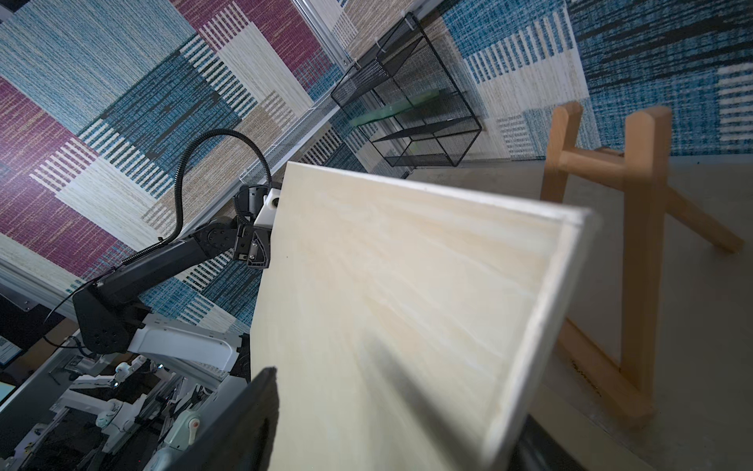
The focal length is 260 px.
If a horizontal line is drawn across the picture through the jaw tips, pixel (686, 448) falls below it.
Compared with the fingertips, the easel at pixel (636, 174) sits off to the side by 19 centimetres right.
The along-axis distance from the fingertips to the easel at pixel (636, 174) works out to 13 centimetres.
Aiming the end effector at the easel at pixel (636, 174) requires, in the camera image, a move up.
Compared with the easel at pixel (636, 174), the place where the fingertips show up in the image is lower.
